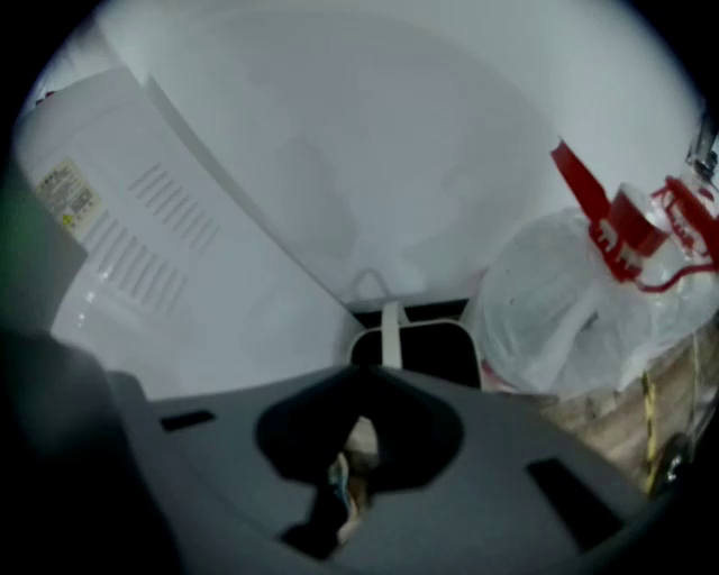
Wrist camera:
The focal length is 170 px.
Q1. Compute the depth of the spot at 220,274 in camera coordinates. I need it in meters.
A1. 0.183 m

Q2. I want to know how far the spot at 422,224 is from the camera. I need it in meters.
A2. 0.243 m

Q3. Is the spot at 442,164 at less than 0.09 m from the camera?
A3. no

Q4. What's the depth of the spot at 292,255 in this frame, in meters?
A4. 0.308 m

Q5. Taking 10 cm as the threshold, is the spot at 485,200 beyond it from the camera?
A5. yes

